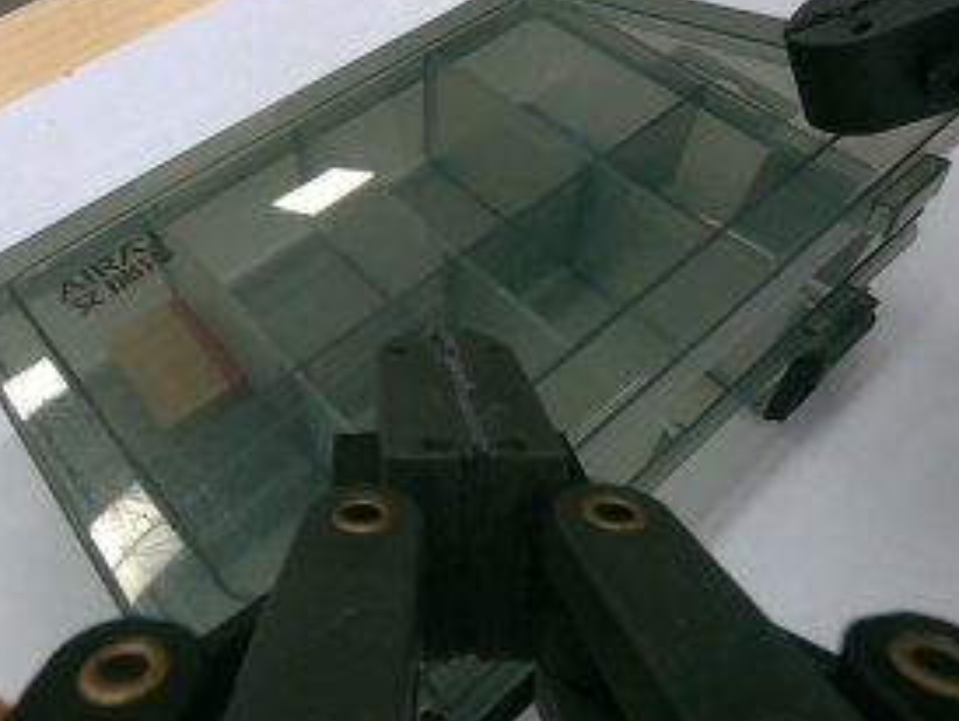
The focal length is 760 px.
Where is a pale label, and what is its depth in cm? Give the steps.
Pixel: (180, 355)
Edges: (144, 317), (203, 408)
Size in the image = sqrt((203 - 144)**2 + (408 - 317)**2) = 108 px
True size ~ 2.9 cm
Distance = focal length * true size / size in the image = 760 * 2.9 / 108 = 20.4 cm
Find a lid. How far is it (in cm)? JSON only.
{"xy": [512, 183], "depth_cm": 22.3}
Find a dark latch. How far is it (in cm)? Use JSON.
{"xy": [813, 355], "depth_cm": 17.6}
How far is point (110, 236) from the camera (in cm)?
19.1
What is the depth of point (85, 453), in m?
0.160
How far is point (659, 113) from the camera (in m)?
0.214
